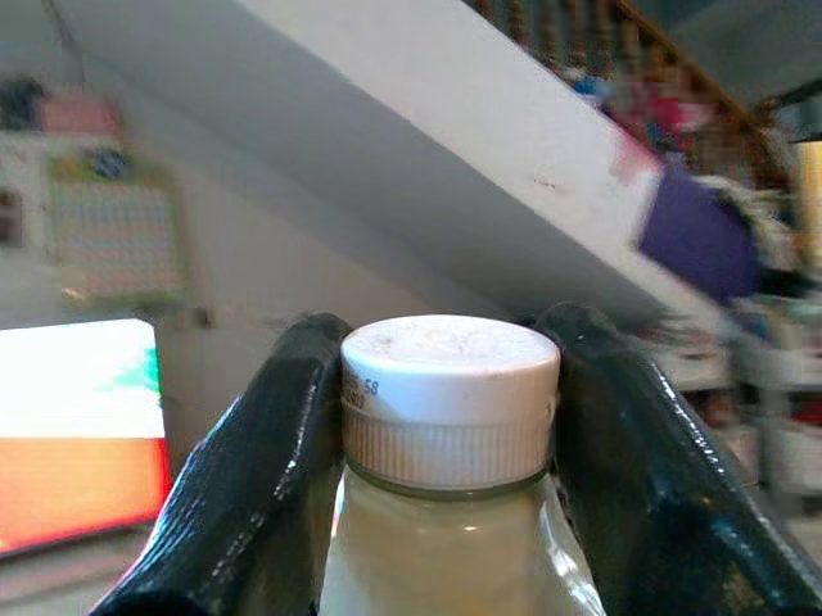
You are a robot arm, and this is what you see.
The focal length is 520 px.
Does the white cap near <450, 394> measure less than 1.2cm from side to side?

no

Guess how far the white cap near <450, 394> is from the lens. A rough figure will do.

Approximately 7cm.

